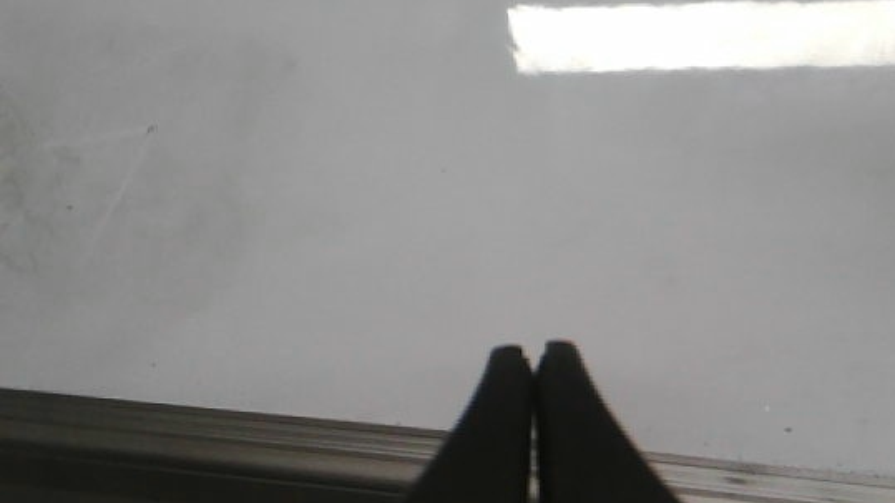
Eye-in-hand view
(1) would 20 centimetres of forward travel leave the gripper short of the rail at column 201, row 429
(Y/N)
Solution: N
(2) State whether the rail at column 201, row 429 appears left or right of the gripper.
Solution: Left
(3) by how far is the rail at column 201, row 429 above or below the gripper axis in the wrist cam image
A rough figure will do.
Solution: Down 11 centimetres
